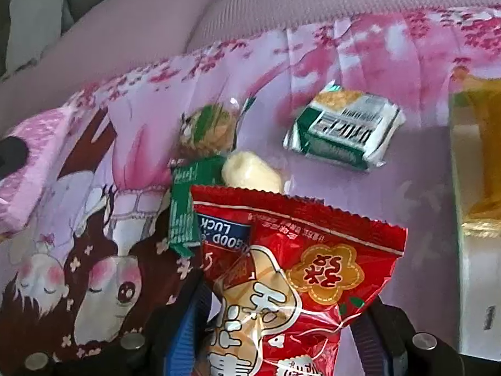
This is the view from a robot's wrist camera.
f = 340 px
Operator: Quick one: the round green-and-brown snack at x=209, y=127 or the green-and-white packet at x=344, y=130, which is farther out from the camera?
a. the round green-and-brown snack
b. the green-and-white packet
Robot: a.
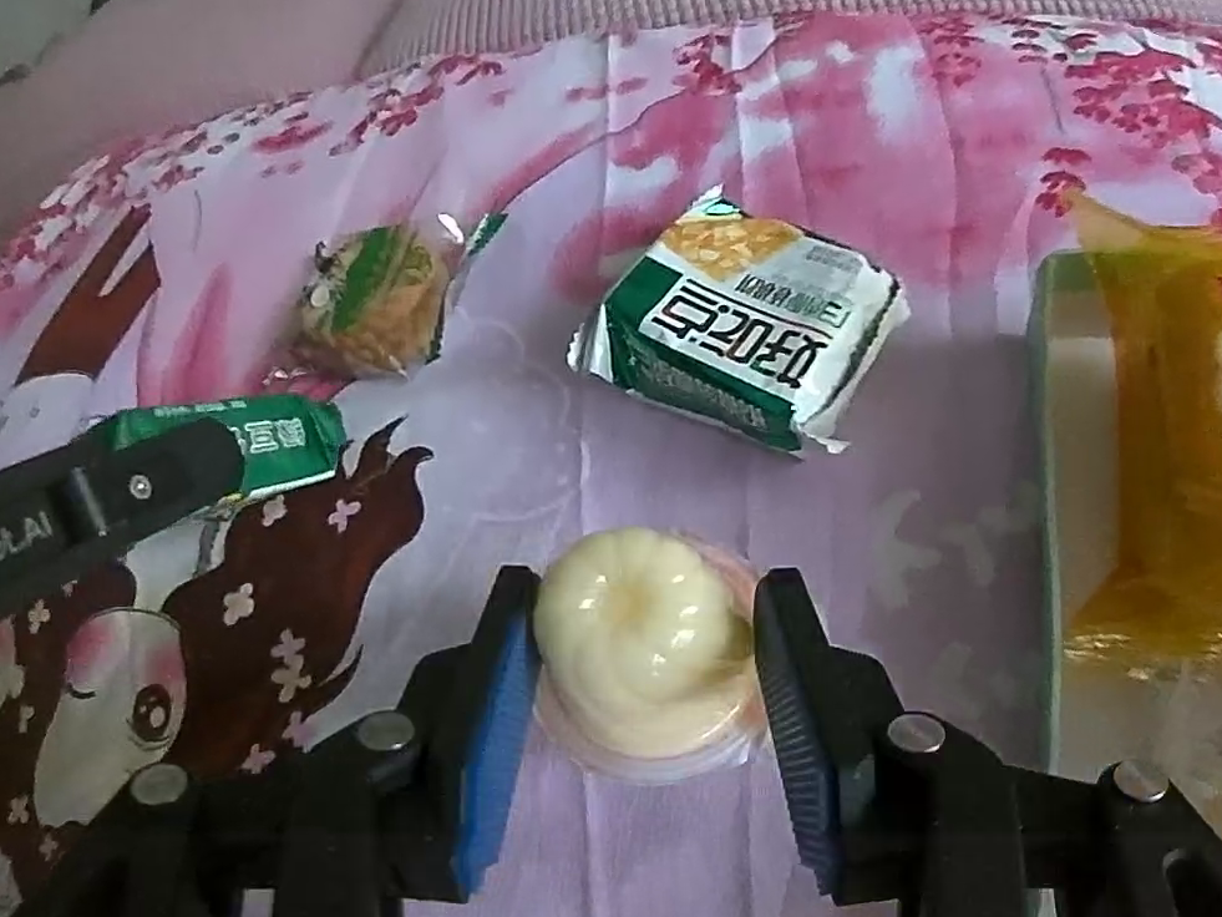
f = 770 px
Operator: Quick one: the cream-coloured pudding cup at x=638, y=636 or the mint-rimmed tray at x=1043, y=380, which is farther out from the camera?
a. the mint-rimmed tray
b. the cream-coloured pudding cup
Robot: a.
